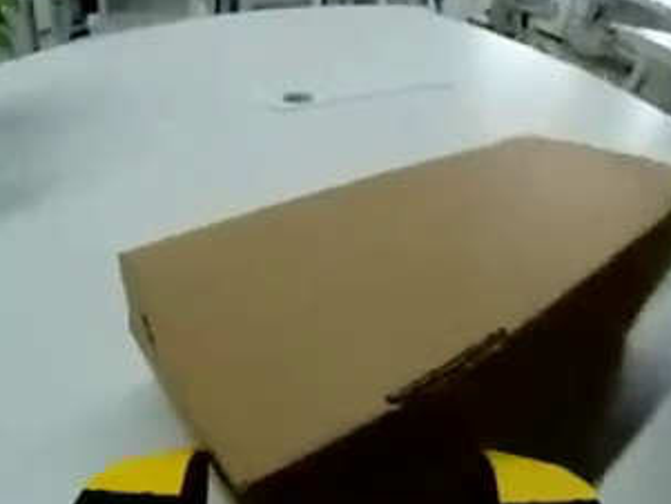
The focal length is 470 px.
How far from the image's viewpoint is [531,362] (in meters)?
0.128

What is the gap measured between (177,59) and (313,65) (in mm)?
240

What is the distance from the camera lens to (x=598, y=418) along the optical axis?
25.3 centimetres

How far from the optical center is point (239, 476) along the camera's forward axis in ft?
0.291

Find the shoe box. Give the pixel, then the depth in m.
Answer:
(409,302), 0.133 m

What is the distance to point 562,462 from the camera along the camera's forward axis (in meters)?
0.230

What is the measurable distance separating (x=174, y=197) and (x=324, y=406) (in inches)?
13.70

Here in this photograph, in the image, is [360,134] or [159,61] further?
[159,61]

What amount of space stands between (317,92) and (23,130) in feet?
1.338

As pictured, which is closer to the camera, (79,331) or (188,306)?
(188,306)

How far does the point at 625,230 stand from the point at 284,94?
52.0 cm

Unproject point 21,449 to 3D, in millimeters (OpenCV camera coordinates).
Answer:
(-181, 115, 212)

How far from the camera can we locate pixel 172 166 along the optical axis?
1.475 ft

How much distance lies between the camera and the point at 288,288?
0.467ft

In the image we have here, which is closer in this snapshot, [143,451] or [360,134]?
[143,451]

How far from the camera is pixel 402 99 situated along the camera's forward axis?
0.619m

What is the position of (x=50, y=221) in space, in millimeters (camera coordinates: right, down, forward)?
(-258, -25, 371)

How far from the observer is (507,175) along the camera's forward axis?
21.7 cm
